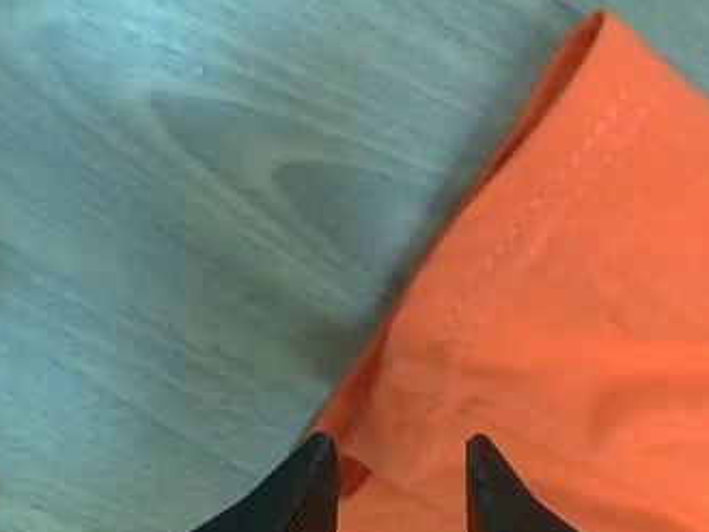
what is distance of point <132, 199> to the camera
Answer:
17.5 cm.
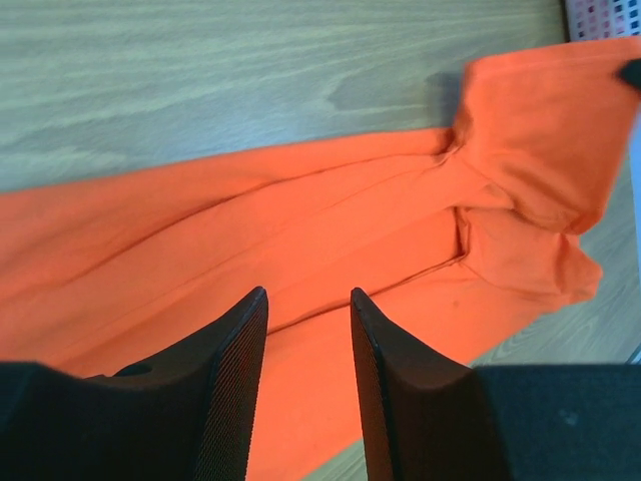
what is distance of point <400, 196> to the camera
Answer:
29.4 cm.
